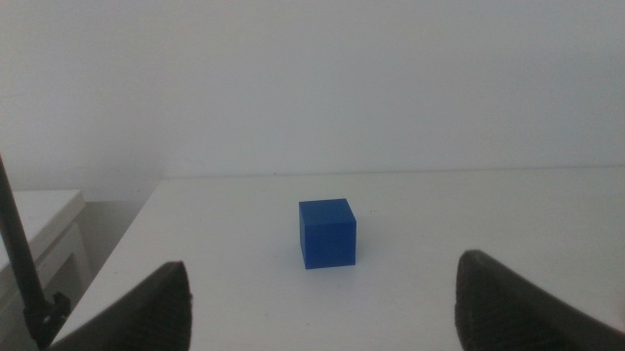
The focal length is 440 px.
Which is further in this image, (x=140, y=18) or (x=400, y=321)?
(x=140, y=18)

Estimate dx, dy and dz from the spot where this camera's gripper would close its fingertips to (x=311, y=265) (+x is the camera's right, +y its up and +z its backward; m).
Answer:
(-0.005, -0.062, -0.336)

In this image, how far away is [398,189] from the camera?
61.9cm

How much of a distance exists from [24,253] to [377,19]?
18.95 inches

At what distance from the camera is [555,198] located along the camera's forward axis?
581mm

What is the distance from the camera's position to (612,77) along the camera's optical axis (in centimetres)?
61.2

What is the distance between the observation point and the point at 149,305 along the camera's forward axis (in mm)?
93

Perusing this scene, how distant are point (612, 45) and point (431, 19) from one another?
0.825 ft

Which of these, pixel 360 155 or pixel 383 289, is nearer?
pixel 383 289

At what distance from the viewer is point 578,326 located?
0.079 m

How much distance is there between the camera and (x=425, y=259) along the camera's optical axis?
466 mm

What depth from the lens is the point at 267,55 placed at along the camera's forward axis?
592 millimetres

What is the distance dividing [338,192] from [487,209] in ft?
0.637

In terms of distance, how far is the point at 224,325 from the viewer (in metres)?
0.386

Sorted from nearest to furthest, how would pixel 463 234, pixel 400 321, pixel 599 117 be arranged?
pixel 400 321 < pixel 463 234 < pixel 599 117

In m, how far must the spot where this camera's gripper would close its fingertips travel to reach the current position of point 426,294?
0.322

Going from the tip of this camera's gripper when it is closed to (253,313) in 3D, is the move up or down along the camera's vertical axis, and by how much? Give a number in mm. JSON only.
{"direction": "down", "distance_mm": 93}

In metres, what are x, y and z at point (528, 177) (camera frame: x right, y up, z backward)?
(0.313, -0.003, -0.642)

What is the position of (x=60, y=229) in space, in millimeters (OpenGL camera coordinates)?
(-326, -70, -575)

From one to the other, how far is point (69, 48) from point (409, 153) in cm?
48.7

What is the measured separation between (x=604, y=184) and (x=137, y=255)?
2.004 feet

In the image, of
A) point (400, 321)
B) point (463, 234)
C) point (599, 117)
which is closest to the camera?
point (400, 321)

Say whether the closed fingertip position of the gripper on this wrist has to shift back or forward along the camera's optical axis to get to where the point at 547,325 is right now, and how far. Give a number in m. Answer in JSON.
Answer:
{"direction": "back", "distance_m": 0.040}

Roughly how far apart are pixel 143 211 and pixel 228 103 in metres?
0.184

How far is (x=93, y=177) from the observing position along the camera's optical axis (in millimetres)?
663

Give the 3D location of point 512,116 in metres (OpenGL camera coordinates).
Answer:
(0.285, 0.085, -0.633)

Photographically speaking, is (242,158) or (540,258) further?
(242,158)
